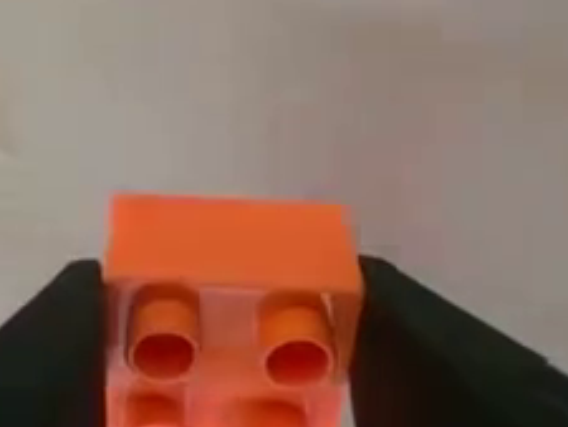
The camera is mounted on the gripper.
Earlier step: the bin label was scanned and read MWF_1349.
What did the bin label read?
MWF_1349
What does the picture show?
An orange toy brick sits between dark gripper fingers, in front of a plain, blurry greyish surface.
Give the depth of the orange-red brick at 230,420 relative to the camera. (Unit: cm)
In camera coordinates, the orange-red brick at 230,420 has a depth of 9.9 cm.
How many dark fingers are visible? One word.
Two
